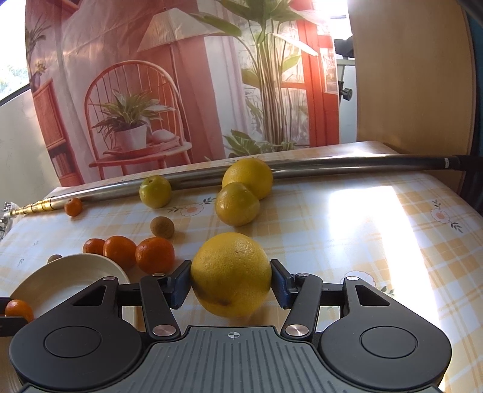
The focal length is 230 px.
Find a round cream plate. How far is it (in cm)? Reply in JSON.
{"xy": [66, 276], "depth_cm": 19.3}
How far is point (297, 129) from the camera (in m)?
0.654
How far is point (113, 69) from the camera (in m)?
0.585
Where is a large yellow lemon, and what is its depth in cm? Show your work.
Position in the image: (237, 206)
Endpoints: (221, 190), (251, 221)
Size in pixels = sqrt((251 - 221)**2 + (221 - 190)**2) = 43 px
Actual size ~ 4.5 cm
Depth = focal length * actual size / size in pixels = 230 * 4.5 / 43 = 24.1 cm
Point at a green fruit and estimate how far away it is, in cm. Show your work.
Position in the image: (155, 190)
Endpoints: (155, 175), (155, 208)
Size in pixels = 208 - 175 = 33 px
Actual size ~ 4.6 cm
Depth = focal length * actual size / size in pixels = 230 * 4.6 / 33 = 32.1 cm
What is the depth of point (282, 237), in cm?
22.2
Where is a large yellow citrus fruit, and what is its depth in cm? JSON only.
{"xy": [230, 267], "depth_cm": 10.9}
